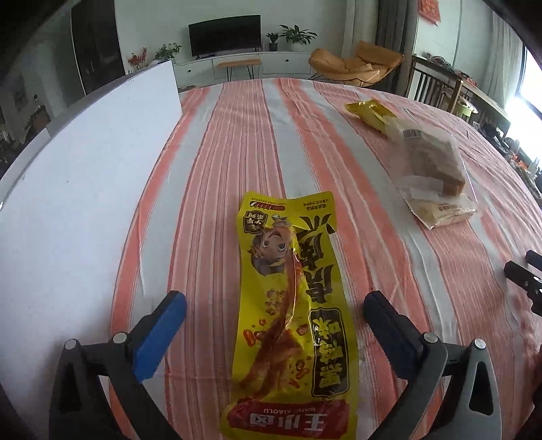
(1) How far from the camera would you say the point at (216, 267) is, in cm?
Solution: 12.3
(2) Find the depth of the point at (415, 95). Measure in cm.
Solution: 146.1
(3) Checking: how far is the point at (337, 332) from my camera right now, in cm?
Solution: 8.9
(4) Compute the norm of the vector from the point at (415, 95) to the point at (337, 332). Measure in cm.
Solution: 250.7
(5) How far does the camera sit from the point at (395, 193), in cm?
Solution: 16.3
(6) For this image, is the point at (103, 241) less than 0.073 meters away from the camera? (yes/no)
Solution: no
